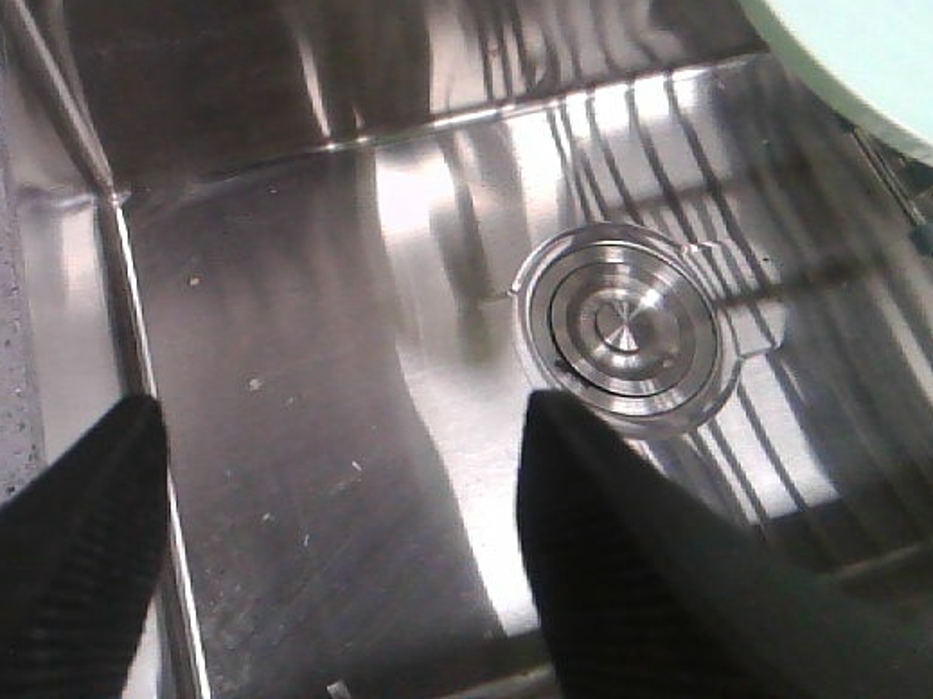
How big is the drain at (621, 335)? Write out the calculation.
Real span: about 12.9 cm
Endpoints: (562, 236), (679, 430)
Apparent span = sqrt((679 - 562)^2 + (430 - 236)^2) = 227 px
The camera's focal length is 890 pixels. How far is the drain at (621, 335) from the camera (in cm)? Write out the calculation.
Distance = focal length * real span / apparent span = 890 * 12.9 / 227 = 50.6 cm
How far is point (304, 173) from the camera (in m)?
0.548
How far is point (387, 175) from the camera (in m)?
0.552
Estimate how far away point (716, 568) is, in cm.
7.6
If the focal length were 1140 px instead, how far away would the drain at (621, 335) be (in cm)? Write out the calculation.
Distance = focal length * real span / apparent span = 1140 * 12.9 / 227 = 64.8 cm
